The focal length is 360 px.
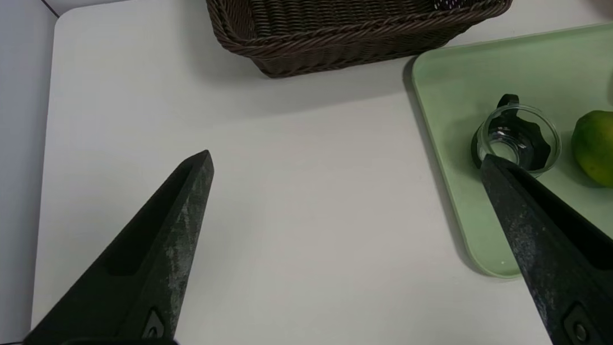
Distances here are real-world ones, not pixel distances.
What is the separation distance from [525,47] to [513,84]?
5.9 centimetres

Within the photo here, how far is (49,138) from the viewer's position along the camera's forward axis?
16.65 inches

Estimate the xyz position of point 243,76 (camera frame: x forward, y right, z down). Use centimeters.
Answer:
(44.2, -7.6, -11.6)

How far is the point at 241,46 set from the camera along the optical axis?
0.33m

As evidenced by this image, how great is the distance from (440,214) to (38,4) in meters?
0.54

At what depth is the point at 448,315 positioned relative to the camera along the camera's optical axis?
0.33 meters

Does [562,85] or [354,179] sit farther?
[562,85]

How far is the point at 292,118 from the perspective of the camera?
418 mm

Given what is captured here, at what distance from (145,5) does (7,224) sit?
12.34 inches

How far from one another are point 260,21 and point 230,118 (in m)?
0.13

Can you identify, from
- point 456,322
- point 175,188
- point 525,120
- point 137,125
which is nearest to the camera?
point 175,188

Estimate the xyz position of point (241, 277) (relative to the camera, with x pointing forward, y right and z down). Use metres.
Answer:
(0.356, -0.064, 0.103)

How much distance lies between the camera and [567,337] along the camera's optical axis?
0.260 feet

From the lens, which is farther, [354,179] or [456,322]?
[354,179]

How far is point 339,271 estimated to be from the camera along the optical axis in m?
0.35

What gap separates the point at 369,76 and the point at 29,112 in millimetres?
389

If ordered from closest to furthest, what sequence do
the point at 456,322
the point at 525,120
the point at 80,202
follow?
the point at 456,322 < the point at 525,120 < the point at 80,202

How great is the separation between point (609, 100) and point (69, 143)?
2.053ft

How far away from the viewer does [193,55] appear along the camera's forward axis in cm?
45.7

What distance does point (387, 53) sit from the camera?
422 millimetres

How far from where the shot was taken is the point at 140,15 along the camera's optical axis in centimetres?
48.5

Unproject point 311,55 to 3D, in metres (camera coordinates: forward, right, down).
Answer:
(0.381, 0.006, -0.123)
